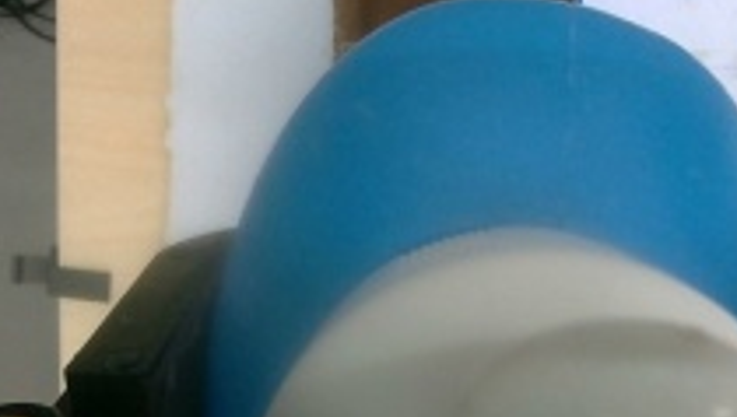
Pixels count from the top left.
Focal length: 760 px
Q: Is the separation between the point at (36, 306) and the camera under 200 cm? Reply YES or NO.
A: YES
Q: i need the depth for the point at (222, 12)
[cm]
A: That's 49 cm.
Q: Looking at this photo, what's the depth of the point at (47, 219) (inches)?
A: Approximately 47 in.
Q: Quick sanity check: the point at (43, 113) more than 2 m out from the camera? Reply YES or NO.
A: NO
